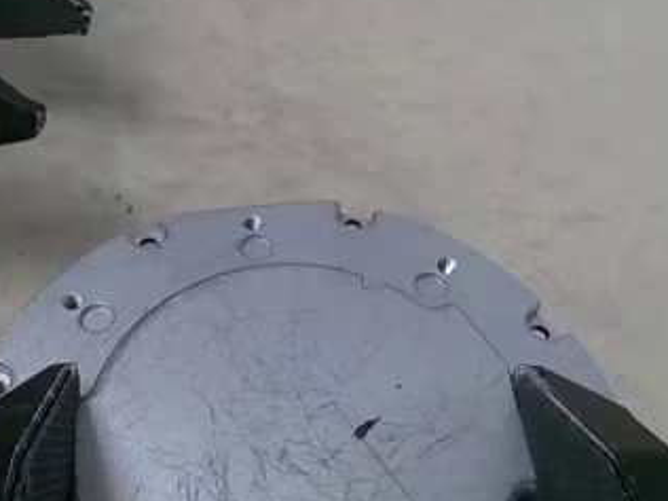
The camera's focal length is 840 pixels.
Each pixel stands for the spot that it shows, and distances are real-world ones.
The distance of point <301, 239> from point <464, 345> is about 1.1 inches.
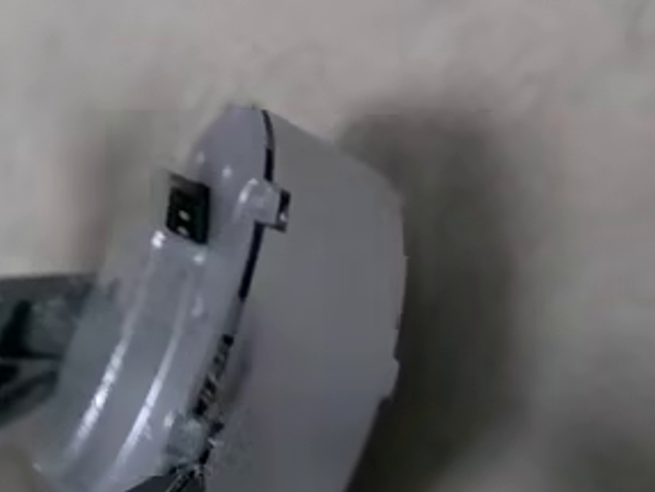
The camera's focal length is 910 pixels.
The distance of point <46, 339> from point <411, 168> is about 3.2 inches.
